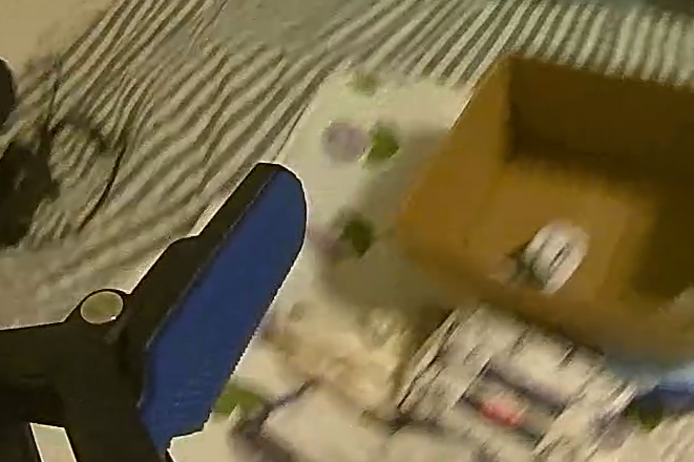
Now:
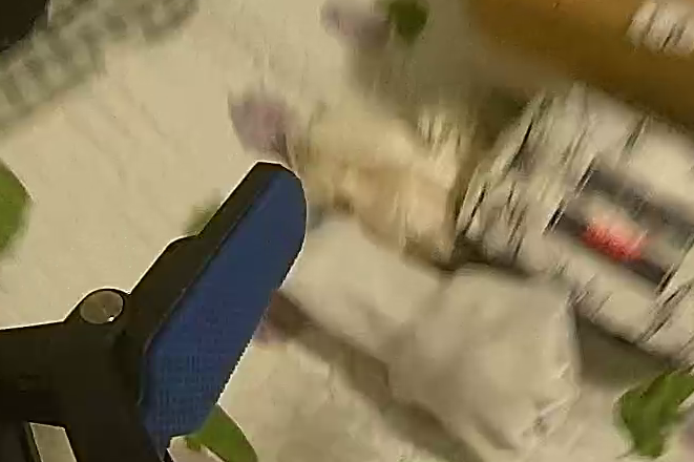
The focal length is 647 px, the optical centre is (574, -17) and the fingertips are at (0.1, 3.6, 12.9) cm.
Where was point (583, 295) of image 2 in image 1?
[482, 448]
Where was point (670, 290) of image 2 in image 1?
[542, 445]
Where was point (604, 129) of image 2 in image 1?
[497, 338]
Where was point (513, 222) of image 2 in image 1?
[435, 399]
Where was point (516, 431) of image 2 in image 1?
out of view
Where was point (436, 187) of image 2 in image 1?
[383, 371]
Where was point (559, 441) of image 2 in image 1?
out of view
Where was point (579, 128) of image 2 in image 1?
[479, 337]
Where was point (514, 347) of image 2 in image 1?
out of view
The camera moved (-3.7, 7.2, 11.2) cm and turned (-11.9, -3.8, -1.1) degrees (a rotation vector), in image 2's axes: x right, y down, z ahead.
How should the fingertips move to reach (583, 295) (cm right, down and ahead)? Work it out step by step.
In image 1: (482, 448)
Lens distortion: too large to triangulate
Depth ≈ 22.2 cm
Right of the camera ≈ 0.3 cm
Down from the camera ≈ 11.7 cm
Offset = (right, down, depth) − fingertips = (0.3, 11.7, 22.2) − (0.1, 3.6, 12.9) = (0.2, 8.1, 9.3) cm
Is that point where the fingertips would close? no
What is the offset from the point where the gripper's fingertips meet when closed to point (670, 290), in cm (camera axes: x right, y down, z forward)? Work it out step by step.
In image 1: (542, 445)
Lens distortion: too large to triangulate
Depth ≈ 21.9 cm
Right of the camera ≈ 3.6 cm
Down from the camera ≈ 11.4 cm
Offset = (right, down, depth) − fingertips = (3.6, 11.4, 21.9) − (0.1, 3.6, 12.9) = (3.5, 7.8, 9.0) cm
Is that point where the fingertips would close? no
